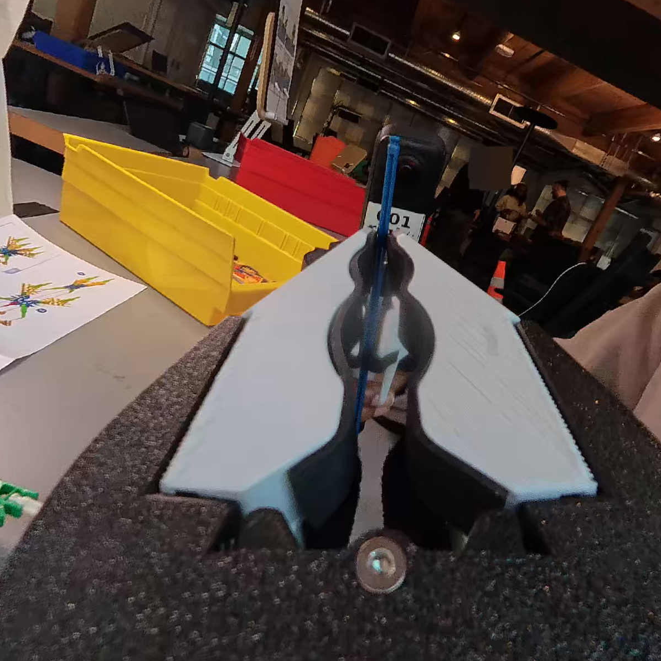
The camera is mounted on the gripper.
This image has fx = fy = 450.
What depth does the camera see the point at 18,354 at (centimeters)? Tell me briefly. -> The point at 18,354 lies at roughly 34.1 cm from the camera.
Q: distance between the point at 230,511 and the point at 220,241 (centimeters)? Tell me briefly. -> distance from the point at 230,511 to the point at 220,241 is roughly 39.5 cm
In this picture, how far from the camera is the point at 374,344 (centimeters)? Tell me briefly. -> Looking through the camera, the point at 374,344 is about 16.5 cm away.
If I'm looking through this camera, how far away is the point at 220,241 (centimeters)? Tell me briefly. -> The point at 220,241 lies at roughly 43.5 cm from the camera.
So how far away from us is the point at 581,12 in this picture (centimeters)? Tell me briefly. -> Along the camera's viewing axis, the point at 581,12 is 314.3 cm out.
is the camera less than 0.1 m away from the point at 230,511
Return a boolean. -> True
